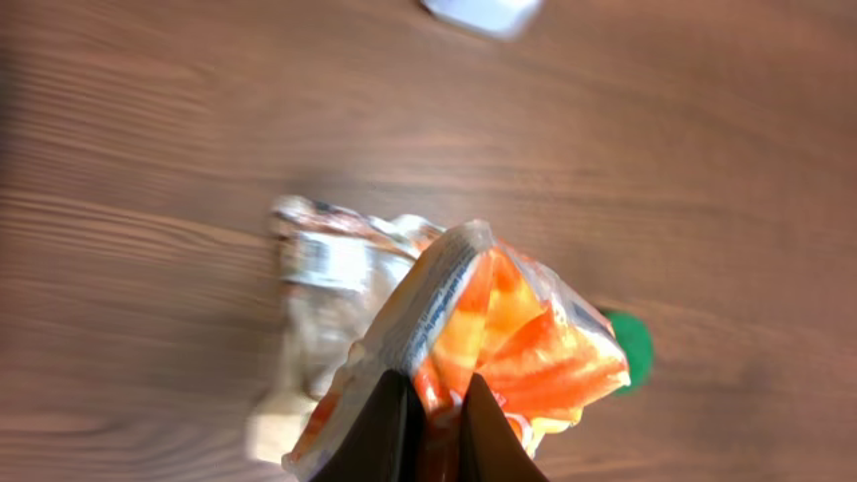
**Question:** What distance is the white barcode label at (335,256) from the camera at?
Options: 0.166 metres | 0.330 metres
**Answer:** 0.330 metres

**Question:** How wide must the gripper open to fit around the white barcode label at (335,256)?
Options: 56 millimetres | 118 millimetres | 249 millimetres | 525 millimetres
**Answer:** 56 millimetres

